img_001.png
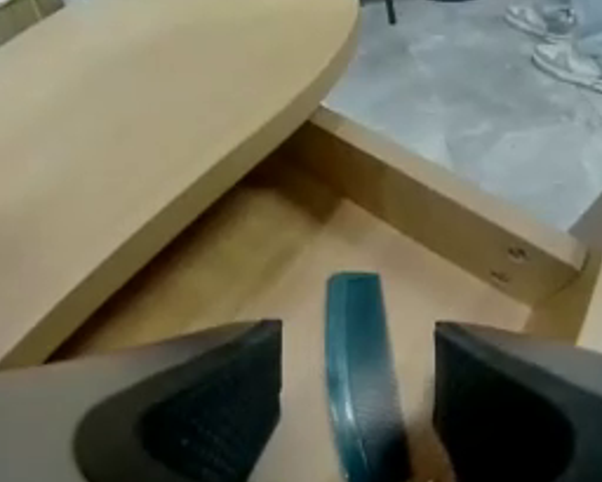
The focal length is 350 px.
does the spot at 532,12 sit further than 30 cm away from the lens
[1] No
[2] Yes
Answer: 2
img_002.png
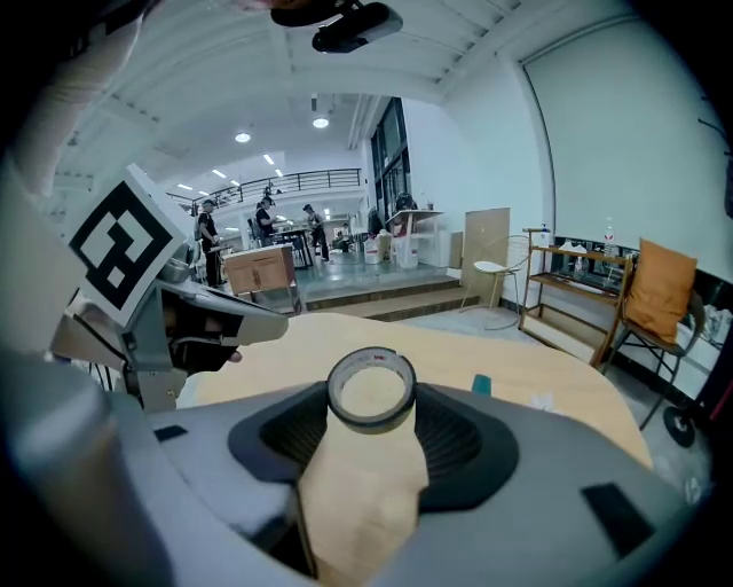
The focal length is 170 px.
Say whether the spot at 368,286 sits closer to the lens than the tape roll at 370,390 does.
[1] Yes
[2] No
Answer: 2
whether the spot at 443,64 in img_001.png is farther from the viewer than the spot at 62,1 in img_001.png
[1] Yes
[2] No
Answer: 2
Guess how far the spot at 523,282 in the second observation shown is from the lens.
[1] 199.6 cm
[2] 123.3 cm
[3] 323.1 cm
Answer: 2
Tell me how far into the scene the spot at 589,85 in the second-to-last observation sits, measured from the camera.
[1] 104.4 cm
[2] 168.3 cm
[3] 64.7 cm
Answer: 3
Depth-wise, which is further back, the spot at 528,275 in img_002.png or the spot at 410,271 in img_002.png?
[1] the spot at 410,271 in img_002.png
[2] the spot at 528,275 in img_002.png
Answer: 1
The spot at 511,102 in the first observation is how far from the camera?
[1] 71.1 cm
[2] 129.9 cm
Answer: 1
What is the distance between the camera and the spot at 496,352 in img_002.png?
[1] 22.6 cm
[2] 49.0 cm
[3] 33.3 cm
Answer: 3
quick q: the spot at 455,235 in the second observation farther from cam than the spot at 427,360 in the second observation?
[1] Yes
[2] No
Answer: 1
